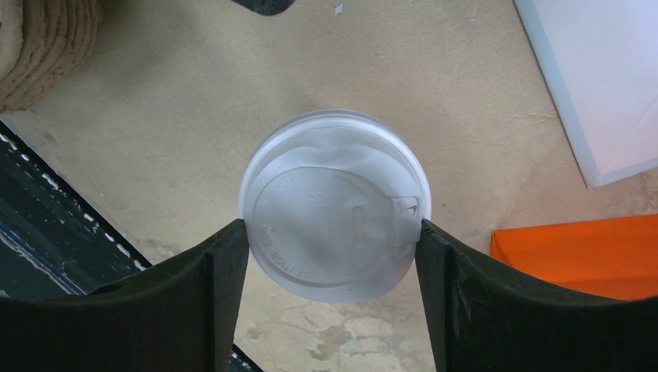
How wide should I open the fingers to get around the white lid at 334,205?
Probably around 8 cm.
Please tell me the depth of the white lid at 334,205 as seen from the camera.
About 14 cm from the camera.
